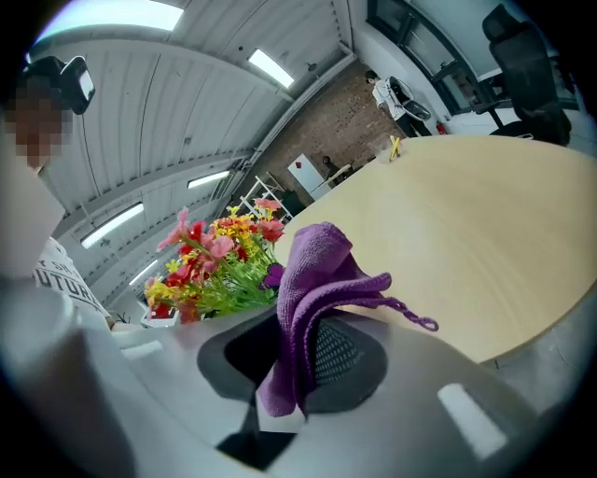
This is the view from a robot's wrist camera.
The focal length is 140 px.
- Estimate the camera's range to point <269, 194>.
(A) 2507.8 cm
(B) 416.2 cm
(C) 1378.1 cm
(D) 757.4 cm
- B
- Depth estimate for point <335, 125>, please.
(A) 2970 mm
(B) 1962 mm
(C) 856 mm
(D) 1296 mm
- A
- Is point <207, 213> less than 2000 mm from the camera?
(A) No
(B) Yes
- A
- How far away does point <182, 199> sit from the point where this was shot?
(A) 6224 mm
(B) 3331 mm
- B
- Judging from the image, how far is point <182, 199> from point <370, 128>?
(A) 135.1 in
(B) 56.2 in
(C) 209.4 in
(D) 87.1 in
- C
